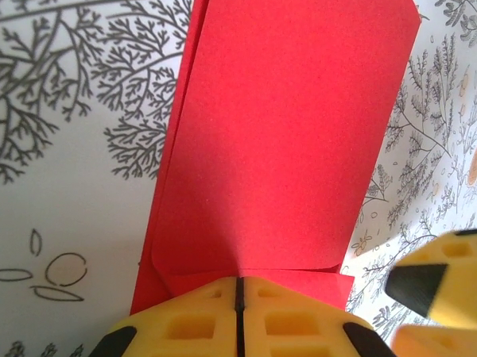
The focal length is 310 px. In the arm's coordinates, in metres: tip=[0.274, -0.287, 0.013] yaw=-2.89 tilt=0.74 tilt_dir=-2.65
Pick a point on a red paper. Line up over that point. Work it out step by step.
Red paper: pixel (291, 78)
Going straight down, the gripper lands at: (236, 288)
Offset right in the image ≈ 0.021 m
Offset up in the image ≈ 0.062 m
Image right, in the arm's axes = (cos(yaw), sin(yaw)) = (cos(-2.89), sin(-2.89)) = (-0.969, -0.249)
Image up, in the arm's axes = (-sin(yaw), cos(yaw)) = (0.249, -0.969)
Move = offset right · image right + offset up · image up = 0.021 · (-0.969, -0.249) + 0.062 · (0.249, -0.969) = (-0.005, -0.065) m
Target = tip + move = (0.274, -0.287) + (-0.005, -0.065) = (0.269, -0.352) m
Length of the move = √((-0.005)² + (-0.065)²) = 0.065 m
Lined up before the move (within 0.02 m)? 0.065 ≥ 0.02, so no
